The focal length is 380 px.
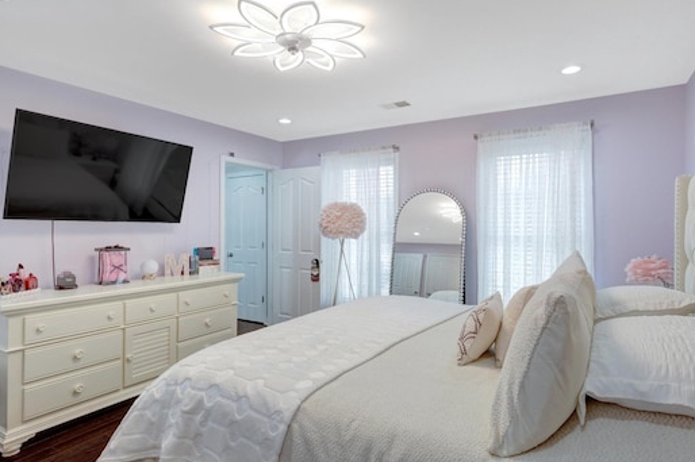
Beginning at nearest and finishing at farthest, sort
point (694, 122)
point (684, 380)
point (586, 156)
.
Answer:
point (684, 380), point (694, 122), point (586, 156)

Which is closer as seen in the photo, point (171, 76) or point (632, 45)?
point (632, 45)

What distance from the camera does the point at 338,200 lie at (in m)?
4.48

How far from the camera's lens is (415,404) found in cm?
117

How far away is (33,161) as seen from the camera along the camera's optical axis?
2.76 metres

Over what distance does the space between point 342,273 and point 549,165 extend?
98.6 inches

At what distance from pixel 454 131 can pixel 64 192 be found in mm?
3353

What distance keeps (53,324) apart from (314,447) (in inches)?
90.2

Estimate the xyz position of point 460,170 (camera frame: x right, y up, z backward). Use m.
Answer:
(1.17, 0.61, -3.76)

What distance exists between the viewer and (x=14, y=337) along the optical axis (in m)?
2.44

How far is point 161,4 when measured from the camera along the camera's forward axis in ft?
6.53

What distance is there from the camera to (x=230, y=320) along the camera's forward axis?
3.75 metres

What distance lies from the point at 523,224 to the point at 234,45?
2711mm

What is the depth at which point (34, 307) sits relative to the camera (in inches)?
98.1

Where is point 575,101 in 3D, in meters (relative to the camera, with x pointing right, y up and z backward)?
(2.02, 1.14, -3.16)

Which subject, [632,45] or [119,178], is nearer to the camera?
[632,45]

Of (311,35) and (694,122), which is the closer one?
(311,35)

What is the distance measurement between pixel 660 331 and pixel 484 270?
2418 millimetres

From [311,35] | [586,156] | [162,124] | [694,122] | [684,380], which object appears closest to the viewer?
[684,380]

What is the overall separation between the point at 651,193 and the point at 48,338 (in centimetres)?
447

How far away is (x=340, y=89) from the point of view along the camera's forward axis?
3128mm

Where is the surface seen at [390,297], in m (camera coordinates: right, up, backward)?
(0.34, -0.52, -2.89)

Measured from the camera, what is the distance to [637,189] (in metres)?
2.90
